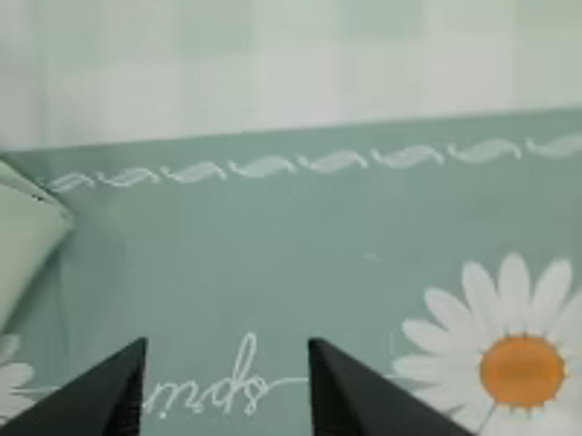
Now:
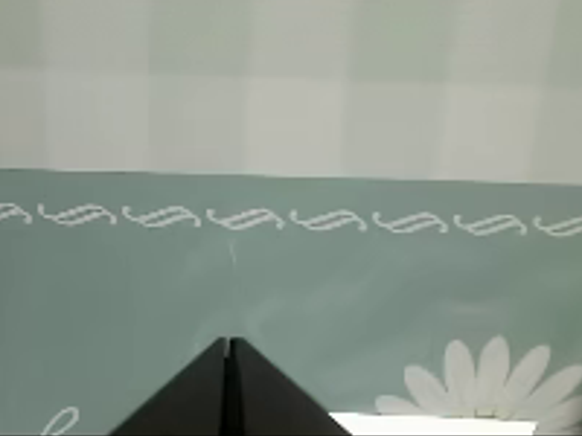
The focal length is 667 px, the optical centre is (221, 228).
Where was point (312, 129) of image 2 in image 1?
[309, 85]
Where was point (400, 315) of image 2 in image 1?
[413, 241]
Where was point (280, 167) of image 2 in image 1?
[287, 119]
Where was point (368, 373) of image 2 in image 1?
[393, 299]
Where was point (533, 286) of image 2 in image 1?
[537, 202]
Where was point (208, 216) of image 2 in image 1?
[234, 168]
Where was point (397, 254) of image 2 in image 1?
[400, 185]
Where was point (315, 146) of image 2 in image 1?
[313, 99]
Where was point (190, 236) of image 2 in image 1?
[222, 186]
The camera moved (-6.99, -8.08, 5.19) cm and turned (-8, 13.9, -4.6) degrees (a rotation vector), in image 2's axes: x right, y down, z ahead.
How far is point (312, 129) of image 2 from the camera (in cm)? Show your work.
Match in image 1: (309, 85)
Lens distortion: small
With the camera's turn undone = (309, 85) rotated by (8, -13.9, 4.6) degrees = (162, -14)
Shift in x = 162 - 312 = -150 px
Pixels from centre = 162 - 221 = -59 px
Depth = (focal length * move right - pixels from centre * move ahead) / shift = (667 * (-6.99) - (-59) * 5.19) / (-150) = (-4662.33 - (-306.21)) / (-150) = -4356.12 / (-150) = 29.0 cm
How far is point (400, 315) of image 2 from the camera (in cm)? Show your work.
Match in image 1: (413, 241)
Lens distortion: small
With the camera's turn undone = (413, 241) rotated by (8, -13.9, 4.6) degrees = (249, 157)
Shift in y = 157 - 315 = -158 px
Pixels from centre = 157 - 228 = -71 px
Depth = (focal length * move down - pixels from centre * move ahead) / shift = (667 * (-8.08) - (-71) * 5.19) / (-158) = (-5389.36 - (-368.49)) / (-158) = -5020.87 / (-158) = 31.8 cm
